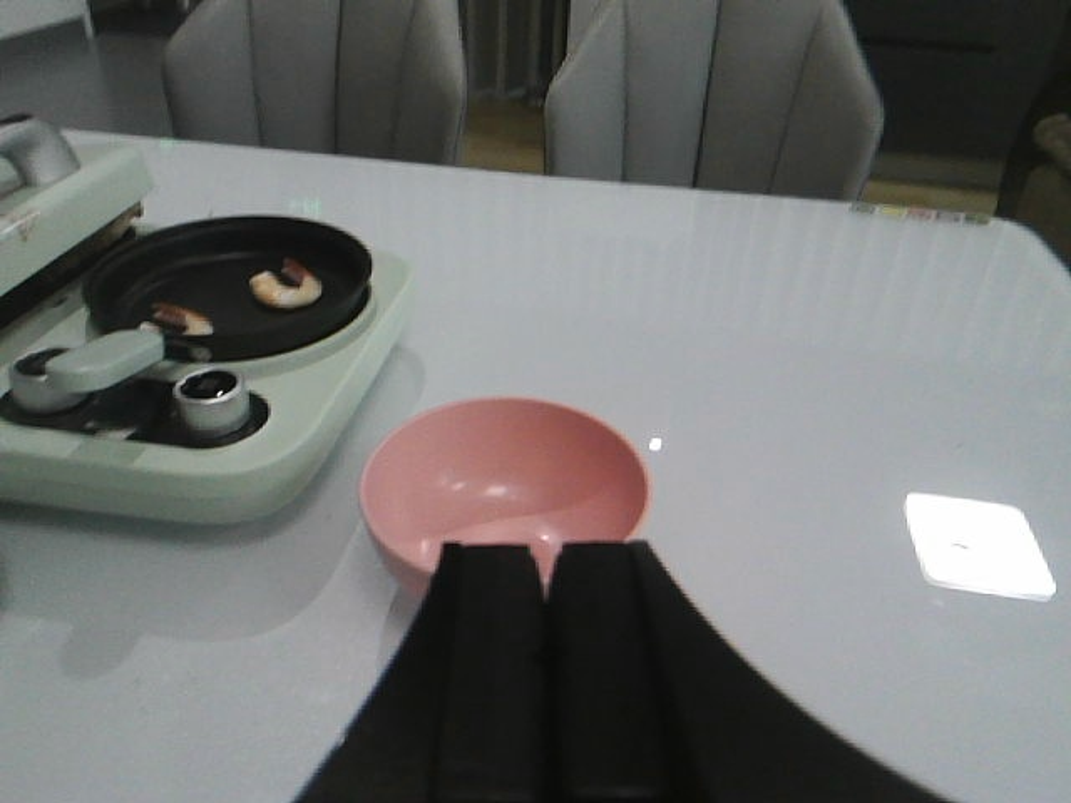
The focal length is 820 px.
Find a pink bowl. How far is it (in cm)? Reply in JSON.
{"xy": [529, 472], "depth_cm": 45.0}
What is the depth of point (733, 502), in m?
0.463
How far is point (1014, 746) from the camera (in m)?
0.340
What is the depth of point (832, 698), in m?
0.357
